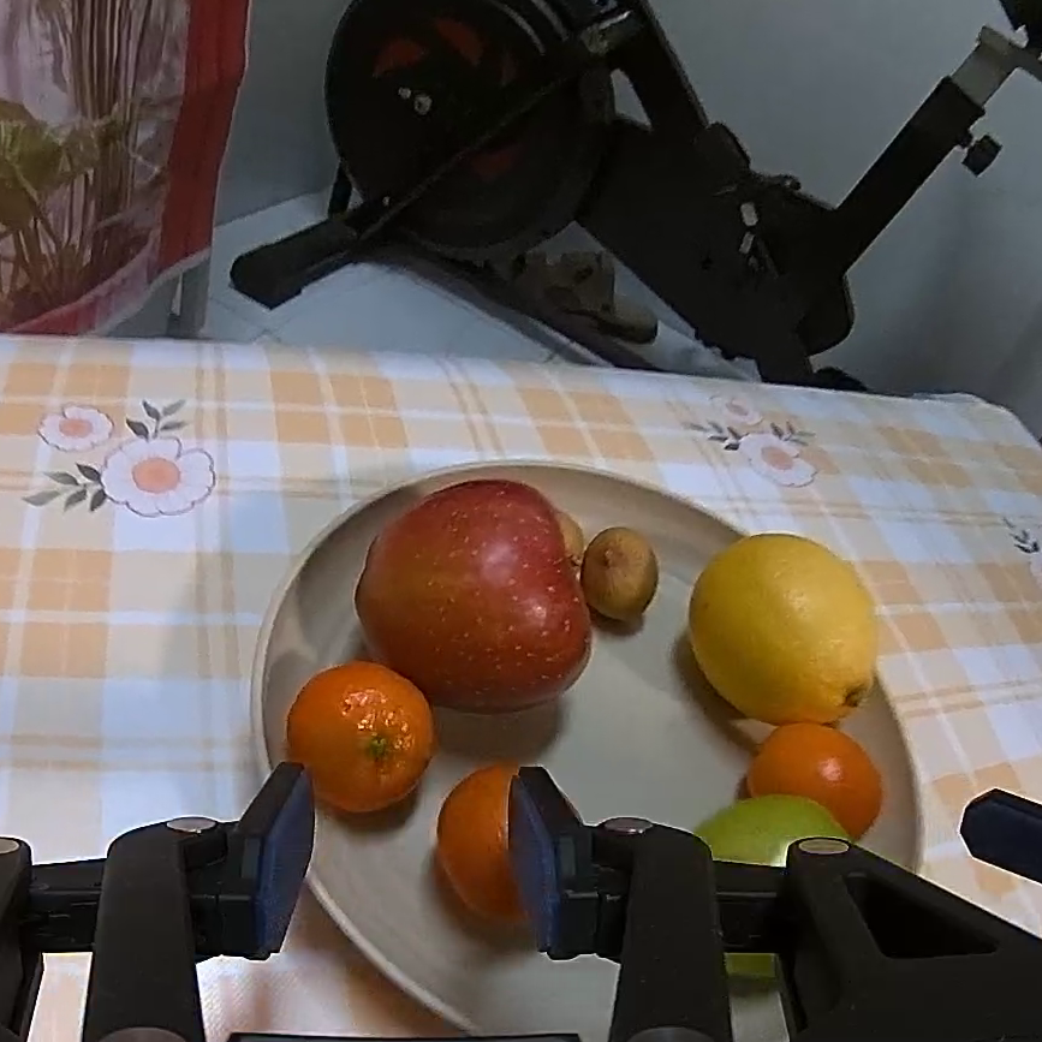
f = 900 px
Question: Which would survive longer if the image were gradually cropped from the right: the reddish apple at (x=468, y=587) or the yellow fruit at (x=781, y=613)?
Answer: the reddish apple

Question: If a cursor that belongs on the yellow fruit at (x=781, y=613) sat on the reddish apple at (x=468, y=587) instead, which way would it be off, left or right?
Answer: left

